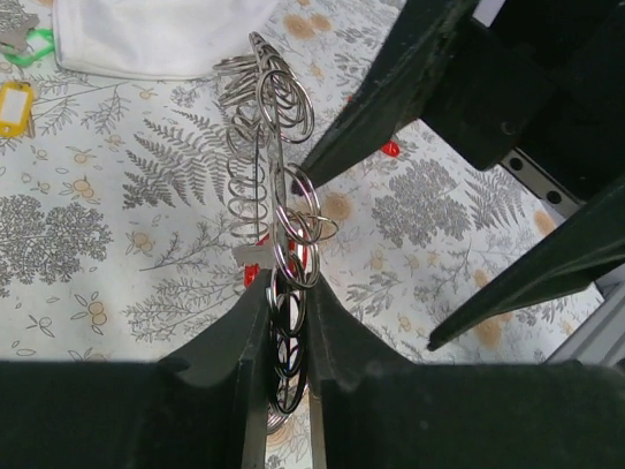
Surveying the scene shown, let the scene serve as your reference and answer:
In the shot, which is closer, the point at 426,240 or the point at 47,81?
the point at 47,81

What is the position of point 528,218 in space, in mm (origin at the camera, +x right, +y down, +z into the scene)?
(285, -21, 595)

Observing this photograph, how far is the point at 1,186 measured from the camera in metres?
0.30

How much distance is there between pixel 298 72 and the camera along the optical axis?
1.640 feet

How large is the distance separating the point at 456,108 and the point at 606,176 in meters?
0.06

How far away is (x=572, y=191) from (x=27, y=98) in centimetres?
37.0

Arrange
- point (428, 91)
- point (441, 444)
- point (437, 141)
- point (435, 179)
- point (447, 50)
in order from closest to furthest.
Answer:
point (441, 444)
point (447, 50)
point (428, 91)
point (435, 179)
point (437, 141)

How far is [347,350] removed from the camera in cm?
8.5

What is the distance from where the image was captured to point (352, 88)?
533 millimetres

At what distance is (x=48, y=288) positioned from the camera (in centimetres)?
29.4

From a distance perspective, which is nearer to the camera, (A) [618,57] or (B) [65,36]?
(A) [618,57]

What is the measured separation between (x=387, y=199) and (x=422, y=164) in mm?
89

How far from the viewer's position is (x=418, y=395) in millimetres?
34

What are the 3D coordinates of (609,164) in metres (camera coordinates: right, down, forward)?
(0.112, -0.026, 0.169)

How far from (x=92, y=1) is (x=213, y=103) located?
137 millimetres

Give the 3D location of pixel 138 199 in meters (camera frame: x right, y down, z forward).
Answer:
(-0.138, -0.027, 0.349)

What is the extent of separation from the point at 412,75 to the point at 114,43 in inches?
12.93

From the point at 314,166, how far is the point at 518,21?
9.5cm

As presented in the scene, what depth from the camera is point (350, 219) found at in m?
0.45

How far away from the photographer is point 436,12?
14.4 centimetres

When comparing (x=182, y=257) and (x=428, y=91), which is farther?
(x=182, y=257)

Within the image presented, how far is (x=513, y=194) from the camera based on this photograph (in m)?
0.60

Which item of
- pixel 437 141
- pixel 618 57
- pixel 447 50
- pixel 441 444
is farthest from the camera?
pixel 437 141
